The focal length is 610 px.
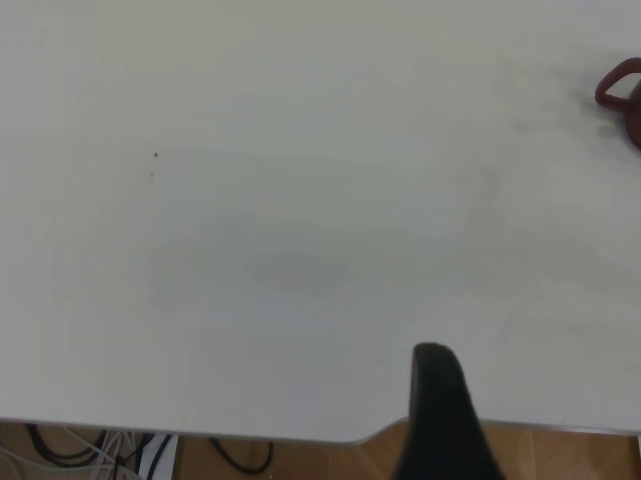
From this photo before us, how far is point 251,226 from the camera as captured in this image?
1.646 feet

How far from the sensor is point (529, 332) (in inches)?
19.20

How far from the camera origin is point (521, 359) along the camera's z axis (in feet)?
1.57

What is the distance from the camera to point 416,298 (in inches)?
19.30

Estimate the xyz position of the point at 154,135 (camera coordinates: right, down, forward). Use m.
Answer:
(-0.147, -0.096, 0.526)

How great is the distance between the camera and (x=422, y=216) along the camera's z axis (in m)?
0.52

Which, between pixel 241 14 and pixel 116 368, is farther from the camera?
pixel 241 14

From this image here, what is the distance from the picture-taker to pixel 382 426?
446 mm

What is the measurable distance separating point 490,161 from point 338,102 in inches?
5.74

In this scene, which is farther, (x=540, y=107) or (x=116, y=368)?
(x=540, y=107)

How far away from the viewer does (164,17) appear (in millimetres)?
574

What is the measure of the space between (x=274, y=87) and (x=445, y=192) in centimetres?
18.0

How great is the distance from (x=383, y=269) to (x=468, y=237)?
7.9 cm

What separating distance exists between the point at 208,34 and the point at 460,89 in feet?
0.78

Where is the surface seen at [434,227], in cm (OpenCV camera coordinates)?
(9.0, -1.7, 51.6)

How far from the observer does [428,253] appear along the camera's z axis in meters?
0.51

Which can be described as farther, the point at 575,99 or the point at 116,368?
the point at 575,99

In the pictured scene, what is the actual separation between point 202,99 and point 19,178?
16.4 centimetres

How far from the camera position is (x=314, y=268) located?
492 mm

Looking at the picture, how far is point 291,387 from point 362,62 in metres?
0.31

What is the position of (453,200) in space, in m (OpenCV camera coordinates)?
(0.108, -0.040, 0.527)
